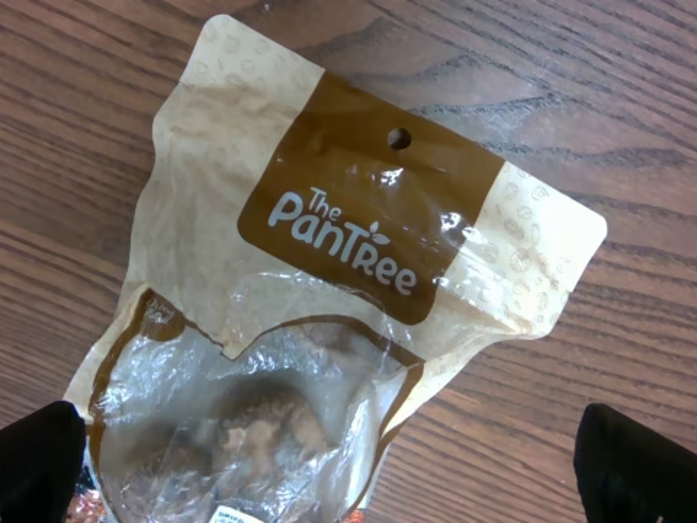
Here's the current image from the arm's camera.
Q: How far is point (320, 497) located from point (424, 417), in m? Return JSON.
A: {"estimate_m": 0.055}
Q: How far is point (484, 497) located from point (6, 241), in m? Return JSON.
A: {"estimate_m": 0.231}
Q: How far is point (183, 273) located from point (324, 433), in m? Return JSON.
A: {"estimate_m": 0.081}
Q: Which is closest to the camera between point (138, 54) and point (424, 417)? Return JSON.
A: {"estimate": "point (138, 54)"}
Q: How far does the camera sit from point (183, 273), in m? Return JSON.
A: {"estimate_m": 0.164}
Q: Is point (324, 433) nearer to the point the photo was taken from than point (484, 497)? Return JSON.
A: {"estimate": true}
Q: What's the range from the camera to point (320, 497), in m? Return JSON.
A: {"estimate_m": 0.180}
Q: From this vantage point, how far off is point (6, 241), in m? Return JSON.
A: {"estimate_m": 0.180}
